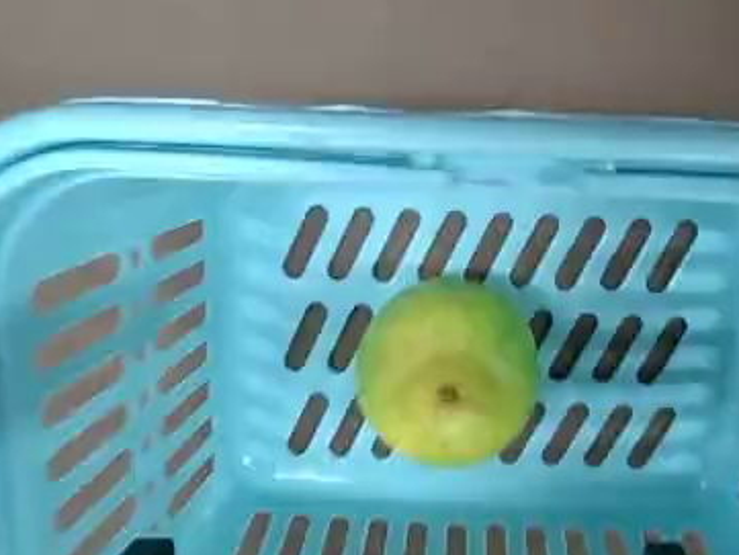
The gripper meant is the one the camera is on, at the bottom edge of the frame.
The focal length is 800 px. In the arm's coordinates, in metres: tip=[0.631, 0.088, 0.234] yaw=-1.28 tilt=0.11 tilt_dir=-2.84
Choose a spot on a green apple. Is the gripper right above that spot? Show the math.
Green apple: pixel (447, 369)
Where the gripper would land: (442, 319)
Offset right in the image ~ 0.002 m
Offset up in the image ~ -0.020 m
Image right, in the arm's axes = (cos(yaw), sin(yaw)) = (cos(-1.28), sin(-1.28)) = (0.287, -0.958)
Image up, in the arm's axes = (-sin(yaw), cos(yaw)) = (0.958, 0.287)
Move = offset right * image right + offset up * image up = 0.002 * (0.287, -0.958) + (-0.020) * (0.958, 0.287) = (-0.019, -0.008) m
Target = tip + move = (0.631, 0.088) + (-0.019, -0.008) = (0.612, 0.080) m
Distance to move = sqrt((-0.019)**2 + (-0.008)**2) = 0.021 m
Lined up (within 0.02 m)? 0.021 >= 0.02, so no
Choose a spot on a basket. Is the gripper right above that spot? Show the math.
Basket: pixel (453, 138)
Where the gripper would land: (442, 319)
Offset right in the image ~ 0.007 m
Offset up in the image ~ 0.077 m
Image right, in the arm's axes = (cos(yaw), sin(yaw)) = (cos(-1.28), sin(-1.28)) = (0.287, -0.958)
Image up, in the arm's axes = (-sin(yaw), cos(yaw)) = (0.958, 0.287)
Move = offset right * image right + offset up * image up = 0.007 * (0.287, -0.958) + 0.077 * (0.958, 0.287) = (0.076, 0.015) m
Target = tip + move = (0.631, 0.088) + (0.076, 0.015) = (0.707, 0.103) m
Distance to move = sqrt(0.076**2 + 0.015**2) = 0.077 m
Lined up (within 0.02 m)? 0.077 >= 0.02, so no
